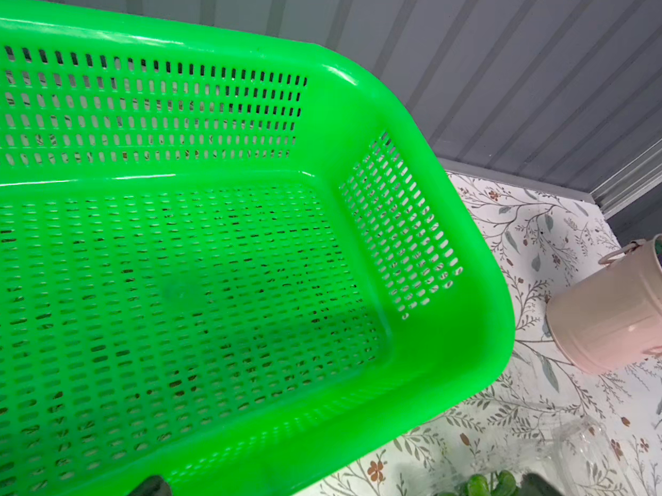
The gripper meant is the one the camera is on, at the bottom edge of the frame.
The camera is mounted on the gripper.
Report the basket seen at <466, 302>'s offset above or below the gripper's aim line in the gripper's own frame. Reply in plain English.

The TCP, moving up or down in gripper coordinates to center on the basket seen at <466, 302>, needs to go 32 mm down.

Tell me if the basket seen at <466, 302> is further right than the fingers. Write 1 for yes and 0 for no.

1

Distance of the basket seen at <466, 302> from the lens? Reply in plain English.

From where the picture was taken, the basket seen at <466, 302> is about 248 mm away.

